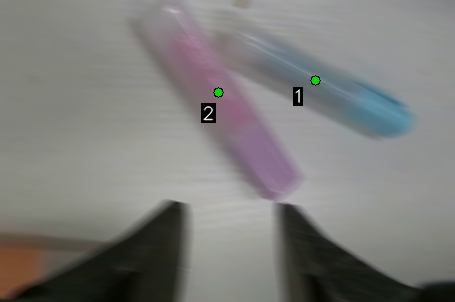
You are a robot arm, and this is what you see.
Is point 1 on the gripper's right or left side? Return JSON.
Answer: {"answer": "right"}
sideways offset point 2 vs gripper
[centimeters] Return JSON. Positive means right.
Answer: {"right_cm": -0.8}
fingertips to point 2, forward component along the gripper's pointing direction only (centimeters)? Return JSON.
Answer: {"answer_cm": 8.4}
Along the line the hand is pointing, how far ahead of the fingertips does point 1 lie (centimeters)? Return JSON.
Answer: {"answer_cm": 10.3}
